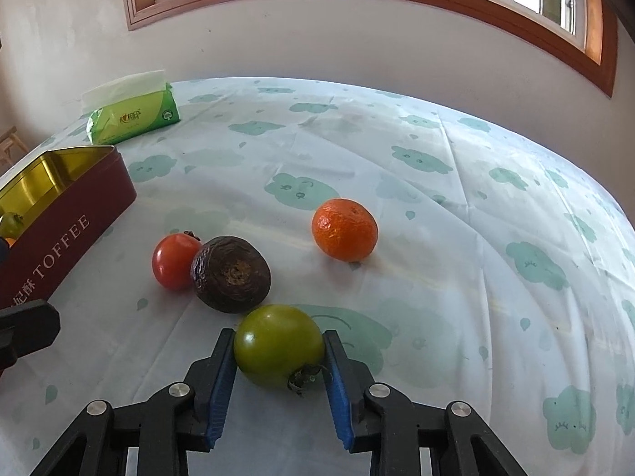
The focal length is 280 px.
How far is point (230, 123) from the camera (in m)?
0.312
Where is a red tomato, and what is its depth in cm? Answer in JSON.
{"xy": [175, 261], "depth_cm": 13.9}
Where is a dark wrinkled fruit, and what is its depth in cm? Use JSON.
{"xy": [231, 280], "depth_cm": 13.0}
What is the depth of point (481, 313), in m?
0.130
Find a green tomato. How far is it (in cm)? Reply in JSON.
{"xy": [278, 345], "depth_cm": 9.6}
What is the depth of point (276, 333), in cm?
9.8
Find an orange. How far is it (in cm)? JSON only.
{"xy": [344, 235], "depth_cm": 14.5}
